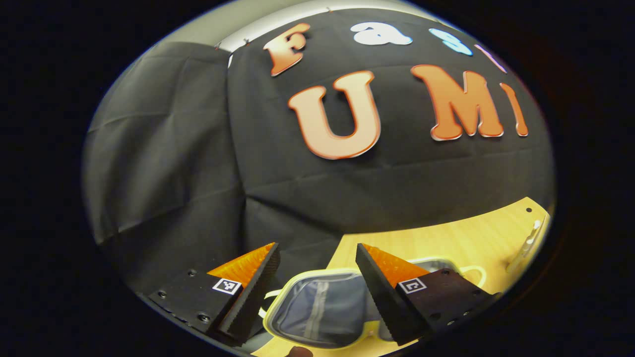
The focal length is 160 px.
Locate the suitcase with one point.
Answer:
[317,310]

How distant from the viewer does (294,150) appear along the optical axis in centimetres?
42.7

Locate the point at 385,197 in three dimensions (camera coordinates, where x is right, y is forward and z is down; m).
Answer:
(0.192, 0.413, 0.054)

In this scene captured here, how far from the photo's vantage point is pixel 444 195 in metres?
0.35

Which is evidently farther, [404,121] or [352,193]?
[352,193]

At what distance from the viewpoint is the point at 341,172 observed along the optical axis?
0.42 m

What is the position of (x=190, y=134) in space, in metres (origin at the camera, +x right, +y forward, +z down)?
(-0.536, 0.487, -0.225)

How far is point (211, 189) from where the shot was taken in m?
0.55

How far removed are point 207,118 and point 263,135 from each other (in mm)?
300

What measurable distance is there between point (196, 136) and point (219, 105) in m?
0.18

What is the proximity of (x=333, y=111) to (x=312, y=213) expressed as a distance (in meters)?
0.35

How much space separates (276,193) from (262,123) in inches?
10.13

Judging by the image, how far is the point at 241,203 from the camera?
0.57m

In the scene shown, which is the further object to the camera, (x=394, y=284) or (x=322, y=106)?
(x=322, y=106)

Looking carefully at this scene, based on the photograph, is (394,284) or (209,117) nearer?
(394,284)

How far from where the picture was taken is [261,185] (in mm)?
510

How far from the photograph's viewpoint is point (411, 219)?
40.9 cm

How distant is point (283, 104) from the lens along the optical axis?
39.7 centimetres
